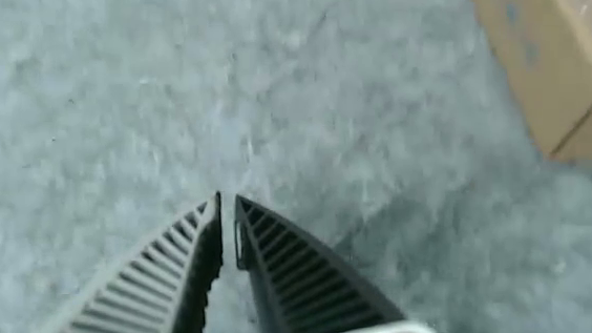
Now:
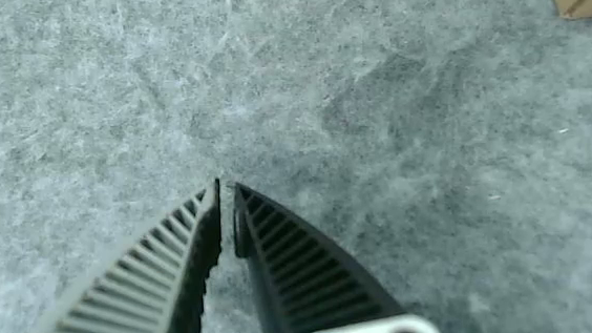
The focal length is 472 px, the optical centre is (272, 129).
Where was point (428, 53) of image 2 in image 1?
[430, 193]
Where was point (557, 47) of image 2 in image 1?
[545, 188]
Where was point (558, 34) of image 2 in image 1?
[545, 176]
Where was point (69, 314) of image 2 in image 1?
on the gripper
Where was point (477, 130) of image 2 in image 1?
[481, 265]
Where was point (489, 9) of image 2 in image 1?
[480, 154]
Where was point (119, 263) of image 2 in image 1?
on the gripper
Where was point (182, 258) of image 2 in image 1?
on the gripper
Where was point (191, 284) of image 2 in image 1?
on the gripper
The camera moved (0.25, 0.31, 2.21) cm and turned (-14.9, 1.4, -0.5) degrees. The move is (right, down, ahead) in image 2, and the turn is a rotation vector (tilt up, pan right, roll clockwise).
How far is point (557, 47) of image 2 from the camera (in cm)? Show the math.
In image 1: (545, 188)
Lens distortion: small
Corrected for the turn = (545, 188) rotated by (14.9, -1.4, 0.5) degrees = (530, 67)
Shift in x = 530 − 557 = -27 px
Pixels from centre = 530 − 272 = 258 px
Depth = (focal length × move right − pixels from centre × move ahead) / shift = (472 × 0.25 − 258 × 2.21) / (-27) = (118 − 570.18) / (-27) = -452.18 / (-27) = 16.7 cm
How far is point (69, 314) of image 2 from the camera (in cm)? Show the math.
In image 1: it moves with the camera, so can't triangulate
Depth by eye ≈ 8.3 cm
